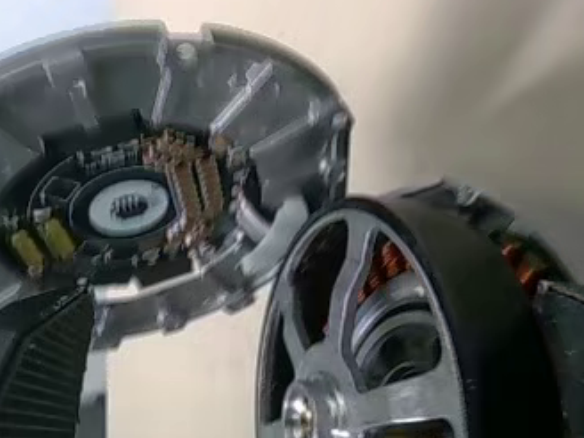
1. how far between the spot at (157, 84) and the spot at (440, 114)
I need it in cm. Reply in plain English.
Measured in 3D, the distance from the spot at (157, 84) to the spot at (440, 114) is 8.8 centimetres.
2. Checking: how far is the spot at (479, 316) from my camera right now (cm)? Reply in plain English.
The spot at (479, 316) appears at a camera distance of 9.6 centimetres.
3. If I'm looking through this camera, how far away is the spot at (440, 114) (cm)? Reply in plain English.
Measured from the camera, the spot at (440, 114) is 18.0 centimetres away.
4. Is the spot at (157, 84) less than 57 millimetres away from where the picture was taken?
Nope.
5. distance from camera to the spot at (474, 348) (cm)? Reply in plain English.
Looking through the camera, the spot at (474, 348) is about 9.3 centimetres away.
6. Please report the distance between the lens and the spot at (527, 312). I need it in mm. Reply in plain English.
From the lens, the spot at (527, 312) is about 100 millimetres away.
